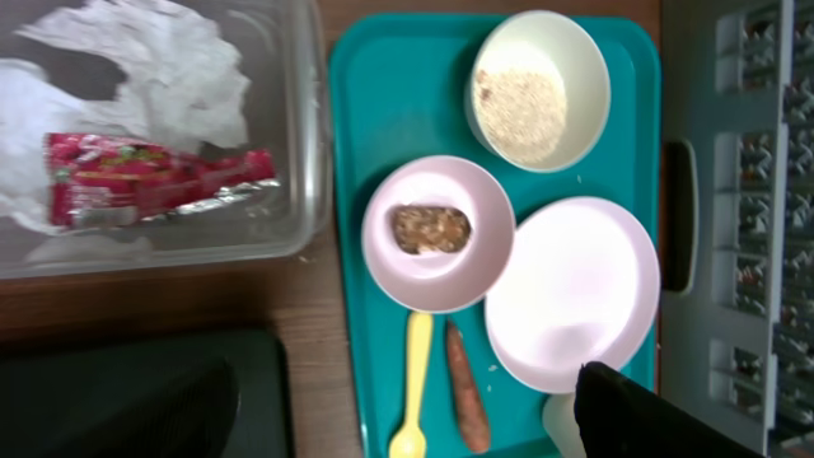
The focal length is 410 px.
State the lateral offset of the red snack wrapper at (154, 180) with respect to the gripper tips. I need it in centimetres. No need to be exact. Reply in plain English.
Answer:
Probably 17 cm to the left.
Along the tool's pointing axis, how far past the tip is the red snack wrapper at (154, 180), in centimetres? No need to be exact. Reply in plain English.
Answer:
The red snack wrapper at (154, 180): 19 cm.
